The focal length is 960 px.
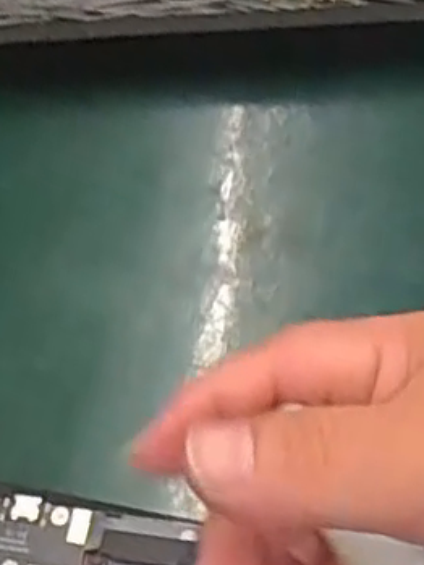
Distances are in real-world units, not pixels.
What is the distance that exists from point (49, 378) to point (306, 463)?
0.15 meters

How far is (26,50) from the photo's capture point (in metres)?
0.36

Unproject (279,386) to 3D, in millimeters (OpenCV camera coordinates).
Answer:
(14, 21, 201)

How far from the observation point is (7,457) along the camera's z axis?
11.43 inches

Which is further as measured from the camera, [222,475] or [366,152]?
[366,152]

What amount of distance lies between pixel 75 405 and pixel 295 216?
10.1 cm

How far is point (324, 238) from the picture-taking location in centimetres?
33.4

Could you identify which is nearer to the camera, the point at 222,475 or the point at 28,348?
the point at 222,475

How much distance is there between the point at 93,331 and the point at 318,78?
133mm

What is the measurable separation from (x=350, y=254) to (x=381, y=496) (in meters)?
0.16

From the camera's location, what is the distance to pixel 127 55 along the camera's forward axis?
1.192 feet

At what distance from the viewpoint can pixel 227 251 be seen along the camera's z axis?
13.13 inches

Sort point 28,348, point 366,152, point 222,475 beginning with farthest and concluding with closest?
1. point 366,152
2. point 28,348
3. point 222,475

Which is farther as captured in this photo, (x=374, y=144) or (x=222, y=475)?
(x=374, y=144)

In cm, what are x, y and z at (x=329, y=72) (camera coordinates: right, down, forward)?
(4.5, -8.1, 36.4)

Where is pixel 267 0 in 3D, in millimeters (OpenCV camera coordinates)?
(22, -110, 369)

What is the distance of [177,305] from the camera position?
0.33m

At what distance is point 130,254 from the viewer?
0.34 metres

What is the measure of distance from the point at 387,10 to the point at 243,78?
60 mm

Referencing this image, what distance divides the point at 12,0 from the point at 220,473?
0.26 meters

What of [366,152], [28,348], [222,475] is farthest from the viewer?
[366,152]

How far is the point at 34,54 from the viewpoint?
36.4 centimetres

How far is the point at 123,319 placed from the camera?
0.32 meters
